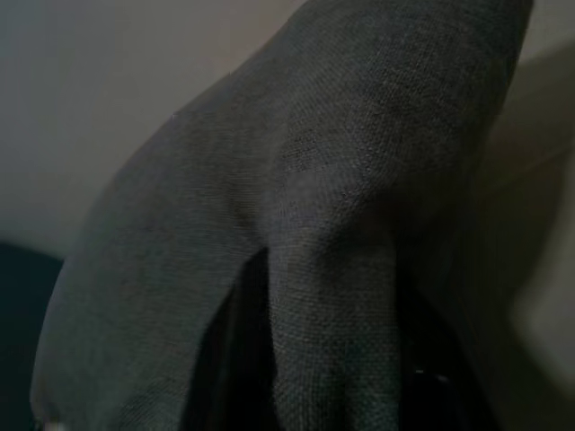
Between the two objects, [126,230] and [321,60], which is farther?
[126,230]

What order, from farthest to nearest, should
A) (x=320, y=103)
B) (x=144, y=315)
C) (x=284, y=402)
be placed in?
(x=144, y=315) > (x=320, y=103) > (x=284, y=402)

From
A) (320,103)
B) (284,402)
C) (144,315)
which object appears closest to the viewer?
(284,402)

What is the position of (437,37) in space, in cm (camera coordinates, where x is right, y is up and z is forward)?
(3.6, 4.1, 8.7)

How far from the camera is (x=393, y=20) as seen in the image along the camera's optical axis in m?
0.092

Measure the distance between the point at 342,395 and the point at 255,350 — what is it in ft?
0.057

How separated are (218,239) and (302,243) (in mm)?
51

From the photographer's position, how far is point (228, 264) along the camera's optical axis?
11.1 centimetres

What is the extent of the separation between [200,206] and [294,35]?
0.060 meters

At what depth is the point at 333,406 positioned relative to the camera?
6.3 cm

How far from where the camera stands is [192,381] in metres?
0.064

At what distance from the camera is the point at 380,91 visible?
8.1cm

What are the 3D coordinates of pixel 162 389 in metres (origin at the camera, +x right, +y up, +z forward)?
(-0.036, -0.052, 0.104)

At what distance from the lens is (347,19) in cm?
9.6

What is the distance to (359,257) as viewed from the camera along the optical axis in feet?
0.232

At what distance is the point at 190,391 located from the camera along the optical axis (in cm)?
6.3

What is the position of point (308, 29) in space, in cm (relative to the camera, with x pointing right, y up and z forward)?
(0.6, 5.1, 10.3)

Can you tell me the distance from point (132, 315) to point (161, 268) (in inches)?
0.76

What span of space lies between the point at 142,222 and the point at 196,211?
2.7 cm

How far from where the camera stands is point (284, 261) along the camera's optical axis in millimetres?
71

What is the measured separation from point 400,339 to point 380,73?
0.058 metres

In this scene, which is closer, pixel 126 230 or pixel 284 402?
pixel 284 402

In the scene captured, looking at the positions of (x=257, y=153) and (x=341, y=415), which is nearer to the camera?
(x=341, y=415)
